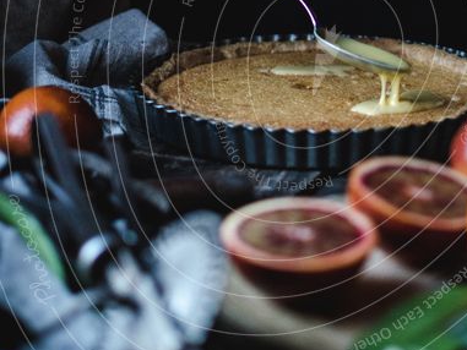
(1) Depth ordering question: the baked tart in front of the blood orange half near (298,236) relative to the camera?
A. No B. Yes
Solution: A
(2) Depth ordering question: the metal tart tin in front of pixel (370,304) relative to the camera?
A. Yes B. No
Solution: B
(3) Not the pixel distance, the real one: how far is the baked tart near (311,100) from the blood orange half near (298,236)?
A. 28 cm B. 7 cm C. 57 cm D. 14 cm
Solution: A
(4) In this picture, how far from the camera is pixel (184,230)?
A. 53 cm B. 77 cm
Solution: B
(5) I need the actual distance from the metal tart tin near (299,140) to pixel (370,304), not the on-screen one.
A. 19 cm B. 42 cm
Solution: A
